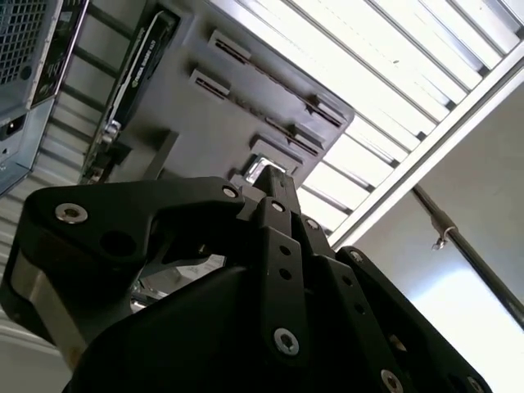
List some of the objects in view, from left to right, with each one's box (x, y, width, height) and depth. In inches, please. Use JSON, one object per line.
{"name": "metal computer case", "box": [0, 0, 88, 195], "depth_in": 8.8}
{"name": "black graphics card", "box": [106, 8, 74, 121], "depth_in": 8.6}
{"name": "gray plastic tray", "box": [123, 0, 231, 186], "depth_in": 12.3}
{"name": "metal pole", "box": [412, 185, 112, 145], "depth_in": 20.8}

